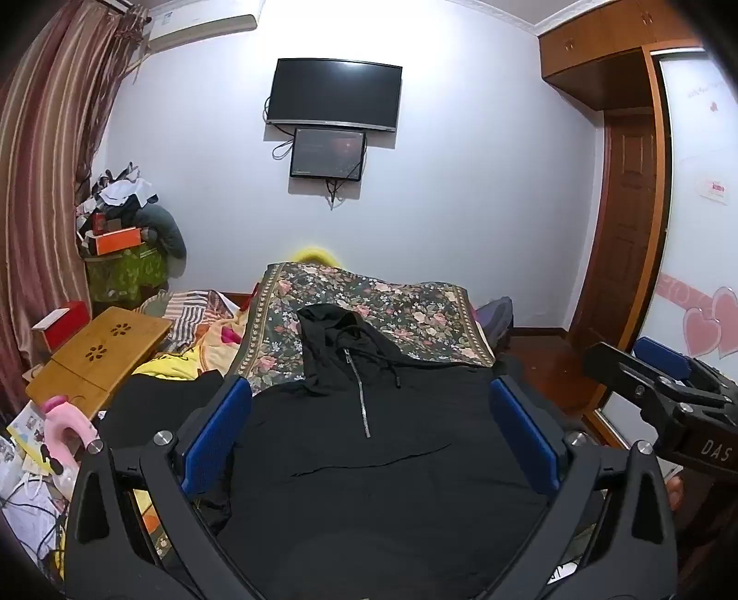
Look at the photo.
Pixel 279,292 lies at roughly 0.8 m from the camera.
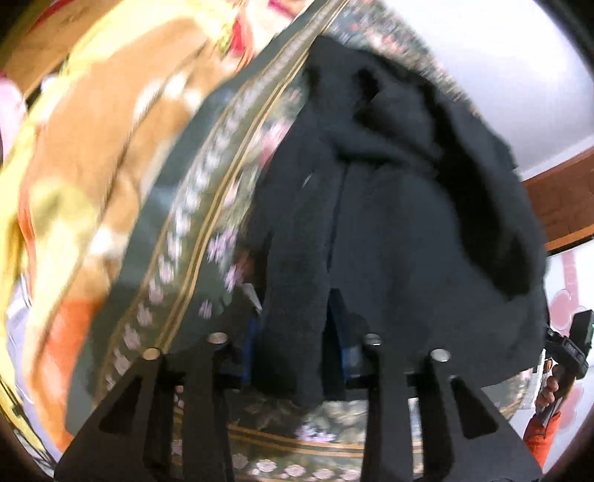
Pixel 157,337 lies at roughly 0.1 m from the camera.
